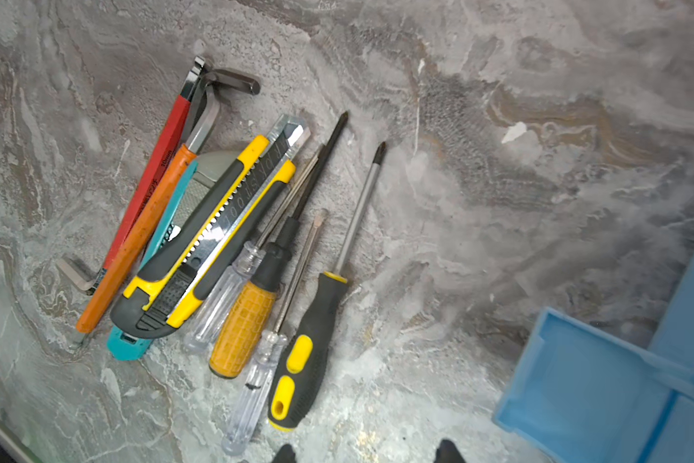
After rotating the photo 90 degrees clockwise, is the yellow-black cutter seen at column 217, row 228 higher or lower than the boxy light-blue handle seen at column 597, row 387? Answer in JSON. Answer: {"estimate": "higher"}
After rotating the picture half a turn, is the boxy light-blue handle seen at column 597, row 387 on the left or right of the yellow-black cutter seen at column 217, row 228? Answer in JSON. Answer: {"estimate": "left"}
